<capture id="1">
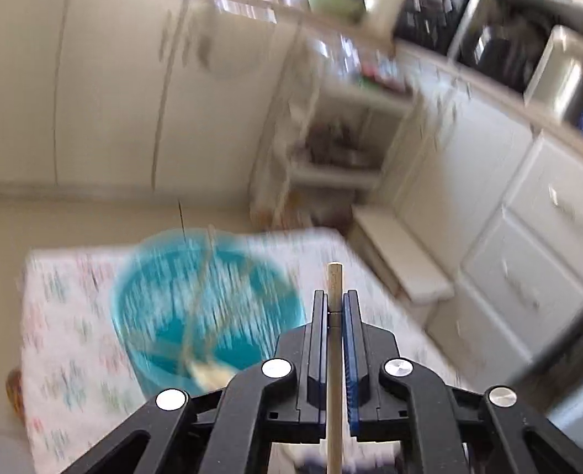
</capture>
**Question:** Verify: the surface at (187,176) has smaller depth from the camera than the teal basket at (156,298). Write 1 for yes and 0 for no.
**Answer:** 0

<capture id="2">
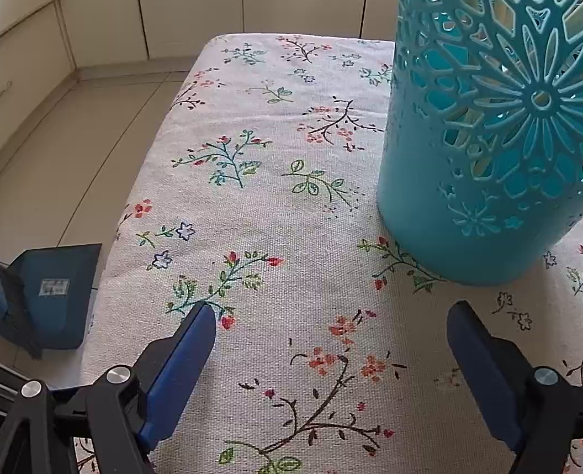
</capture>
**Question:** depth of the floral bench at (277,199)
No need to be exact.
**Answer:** 17 centimetres

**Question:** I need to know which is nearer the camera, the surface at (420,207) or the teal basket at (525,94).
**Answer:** the teal basket at (525,94)

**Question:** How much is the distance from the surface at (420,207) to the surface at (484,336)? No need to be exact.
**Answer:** 6 centimetres

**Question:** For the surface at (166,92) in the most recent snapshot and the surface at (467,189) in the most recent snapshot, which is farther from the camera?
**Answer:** the surface at (166,92) in the most recent snapshot

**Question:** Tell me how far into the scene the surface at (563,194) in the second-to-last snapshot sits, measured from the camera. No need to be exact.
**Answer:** 58 centimetres

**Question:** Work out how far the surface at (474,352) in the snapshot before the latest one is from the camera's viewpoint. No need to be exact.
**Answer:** 81 centimetres

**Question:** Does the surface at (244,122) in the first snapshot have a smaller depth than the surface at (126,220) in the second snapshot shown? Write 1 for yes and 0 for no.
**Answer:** 0

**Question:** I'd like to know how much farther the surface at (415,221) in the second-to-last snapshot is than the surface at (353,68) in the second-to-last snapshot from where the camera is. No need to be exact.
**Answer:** 19 centimetres

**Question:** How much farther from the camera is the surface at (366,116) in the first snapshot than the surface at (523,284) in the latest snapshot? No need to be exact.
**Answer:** 105 centimetres

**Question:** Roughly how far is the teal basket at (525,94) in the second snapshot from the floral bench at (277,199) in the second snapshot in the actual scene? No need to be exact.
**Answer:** 13 centimetres

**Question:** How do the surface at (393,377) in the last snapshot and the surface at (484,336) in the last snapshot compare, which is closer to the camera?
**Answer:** the surface at (484,336) in the last snapshot

